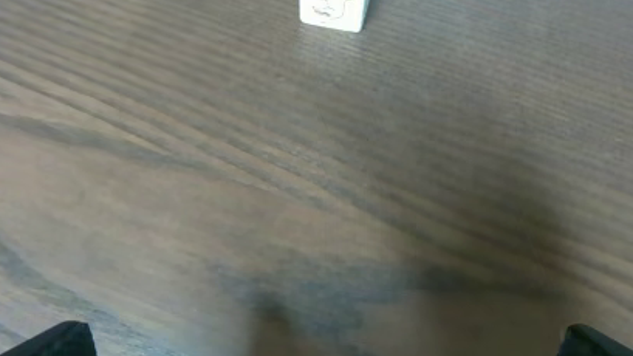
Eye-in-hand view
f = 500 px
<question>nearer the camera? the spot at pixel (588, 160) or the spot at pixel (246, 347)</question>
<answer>Should be the spot at pixel (246, 347).</answer>
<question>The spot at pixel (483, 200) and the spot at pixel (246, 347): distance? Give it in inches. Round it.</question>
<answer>approx 4 in</answer>
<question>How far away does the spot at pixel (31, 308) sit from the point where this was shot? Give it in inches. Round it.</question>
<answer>7 in or so.</answer>
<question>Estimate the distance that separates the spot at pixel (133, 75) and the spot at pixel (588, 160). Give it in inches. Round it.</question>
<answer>I'd say 8 in.</answer>
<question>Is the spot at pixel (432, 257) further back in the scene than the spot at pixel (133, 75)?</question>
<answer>no</answer>
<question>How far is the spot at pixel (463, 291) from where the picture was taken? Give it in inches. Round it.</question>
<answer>The camera is 7 in from the spot at pixel (463, 291).</answer>
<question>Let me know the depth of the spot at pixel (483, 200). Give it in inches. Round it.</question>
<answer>Its depth is about 8 in.</answer>
